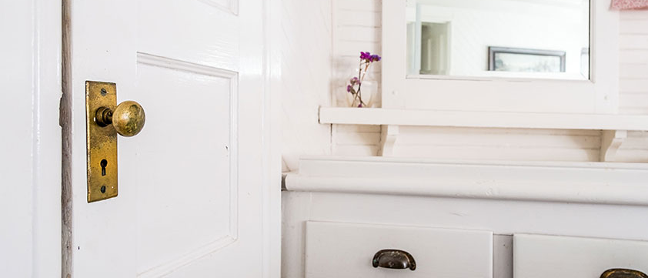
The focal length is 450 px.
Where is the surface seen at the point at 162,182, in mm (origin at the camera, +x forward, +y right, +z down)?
(687, -235, 62)

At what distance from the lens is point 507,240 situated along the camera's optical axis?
976 millimetres

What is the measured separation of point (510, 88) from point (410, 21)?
40 cm

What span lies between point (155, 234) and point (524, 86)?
48.6 inches

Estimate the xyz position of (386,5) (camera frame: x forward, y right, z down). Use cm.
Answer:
(147, 21, -45)

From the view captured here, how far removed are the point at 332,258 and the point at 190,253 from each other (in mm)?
392

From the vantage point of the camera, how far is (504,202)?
0.97m

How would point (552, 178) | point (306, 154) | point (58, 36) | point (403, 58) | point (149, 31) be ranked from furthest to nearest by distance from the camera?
point (403, 58)
point (306, 154)
point (552, 178)
point (149, 31)
point (58, 36)

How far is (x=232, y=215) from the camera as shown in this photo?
86 cm

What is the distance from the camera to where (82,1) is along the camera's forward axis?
0.52m

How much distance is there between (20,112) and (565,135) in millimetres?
1501

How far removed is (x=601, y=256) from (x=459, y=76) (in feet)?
2.42

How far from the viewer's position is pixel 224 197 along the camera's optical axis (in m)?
0.84

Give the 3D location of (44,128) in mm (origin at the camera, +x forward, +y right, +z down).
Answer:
(484, -284, -12)

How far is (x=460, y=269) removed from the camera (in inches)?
38.6

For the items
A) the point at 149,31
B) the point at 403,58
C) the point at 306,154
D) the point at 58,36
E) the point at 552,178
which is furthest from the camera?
the point at 403,58

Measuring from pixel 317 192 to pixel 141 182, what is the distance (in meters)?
0.49

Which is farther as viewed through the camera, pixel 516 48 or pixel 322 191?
pixel 516 48

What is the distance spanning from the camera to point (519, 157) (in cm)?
148

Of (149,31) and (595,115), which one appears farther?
(595,115)

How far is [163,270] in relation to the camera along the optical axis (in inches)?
27.0

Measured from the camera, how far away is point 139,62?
2.05ft
